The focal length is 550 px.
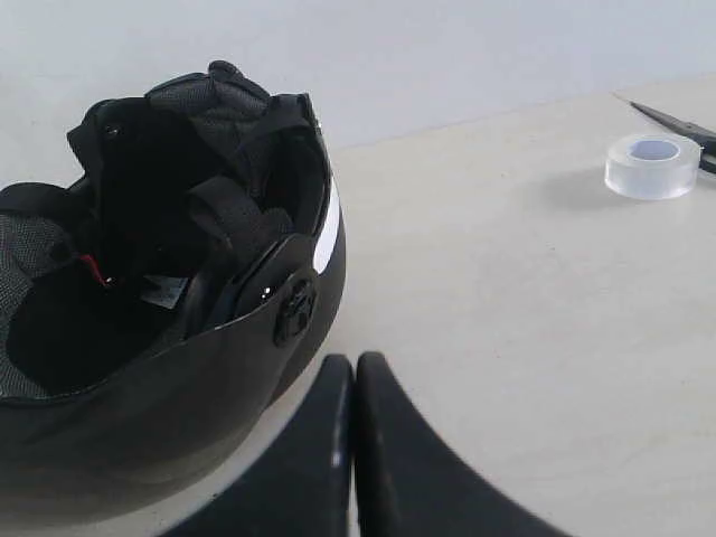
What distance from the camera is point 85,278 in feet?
1.265

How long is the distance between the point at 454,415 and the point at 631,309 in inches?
5.74

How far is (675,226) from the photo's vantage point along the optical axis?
439 mm

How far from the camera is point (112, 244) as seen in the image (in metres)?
0.395

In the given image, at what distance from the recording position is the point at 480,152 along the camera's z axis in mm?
613

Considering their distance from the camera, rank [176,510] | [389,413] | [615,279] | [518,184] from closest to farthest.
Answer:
[389,413], [176,510], [615,279], [518,184]

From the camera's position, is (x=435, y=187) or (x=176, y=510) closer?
(x=176, y=510)

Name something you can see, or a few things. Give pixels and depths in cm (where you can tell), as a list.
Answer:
- round side pivot (293, 312)
- tape roll (651, 167): 46.3 cm

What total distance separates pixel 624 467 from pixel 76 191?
374 mm

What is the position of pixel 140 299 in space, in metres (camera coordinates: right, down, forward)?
(-0.159, 0.040, 0.408)

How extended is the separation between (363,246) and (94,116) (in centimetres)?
23.6

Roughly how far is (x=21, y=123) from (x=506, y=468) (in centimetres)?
63.4

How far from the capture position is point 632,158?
1.566 ft

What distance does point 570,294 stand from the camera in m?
0.394

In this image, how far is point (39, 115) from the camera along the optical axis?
0.636 metres

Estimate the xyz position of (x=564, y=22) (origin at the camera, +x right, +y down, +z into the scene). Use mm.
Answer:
(232, -249, 623)

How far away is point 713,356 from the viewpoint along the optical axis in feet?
1.072

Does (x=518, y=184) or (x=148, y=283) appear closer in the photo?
(x=148, y=283)
